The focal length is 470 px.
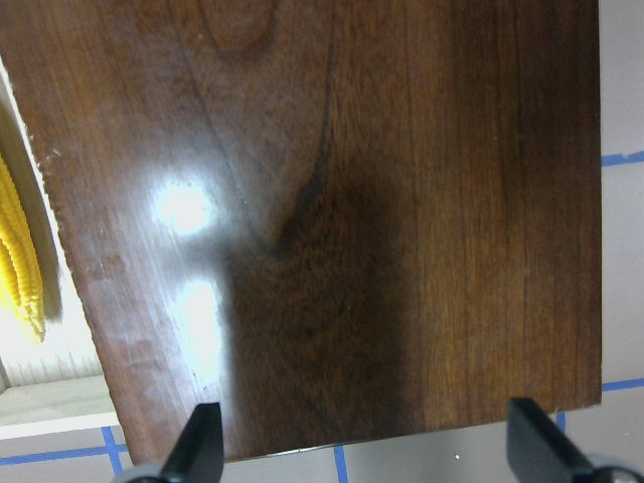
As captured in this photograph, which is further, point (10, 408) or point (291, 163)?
point (10, 408)

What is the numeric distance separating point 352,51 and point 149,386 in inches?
7.38

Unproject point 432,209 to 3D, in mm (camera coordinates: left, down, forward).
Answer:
(-46, -14, 215)

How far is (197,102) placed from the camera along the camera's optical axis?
0.663 ft

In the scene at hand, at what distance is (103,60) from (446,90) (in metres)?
0.146

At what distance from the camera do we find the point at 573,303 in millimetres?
227

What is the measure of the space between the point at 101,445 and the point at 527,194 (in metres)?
0.499

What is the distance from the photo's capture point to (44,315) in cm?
33.7

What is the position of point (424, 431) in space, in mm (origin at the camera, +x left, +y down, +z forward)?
(-49, 99, 245)

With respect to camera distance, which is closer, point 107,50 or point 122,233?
point 107,50

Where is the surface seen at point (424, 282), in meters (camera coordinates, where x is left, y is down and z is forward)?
(-0.045, 0.020, 0.224)

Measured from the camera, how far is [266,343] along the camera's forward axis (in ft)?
0.761

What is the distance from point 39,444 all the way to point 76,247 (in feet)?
1.326

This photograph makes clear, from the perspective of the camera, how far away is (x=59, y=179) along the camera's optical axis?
210mm

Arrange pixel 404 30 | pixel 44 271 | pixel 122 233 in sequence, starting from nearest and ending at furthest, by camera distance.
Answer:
pixel 404 30, pixel 122 233, pixel 44 271

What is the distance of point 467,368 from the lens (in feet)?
0.773

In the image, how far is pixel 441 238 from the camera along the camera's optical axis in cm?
21.8

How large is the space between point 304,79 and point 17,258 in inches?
9.02

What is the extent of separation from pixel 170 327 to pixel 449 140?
0.518ft

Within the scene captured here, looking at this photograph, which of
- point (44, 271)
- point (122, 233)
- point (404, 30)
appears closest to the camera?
point (404, 30)

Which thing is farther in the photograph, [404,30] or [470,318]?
[470,318]

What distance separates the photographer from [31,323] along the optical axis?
0.325 m

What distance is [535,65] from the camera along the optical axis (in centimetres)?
19.9
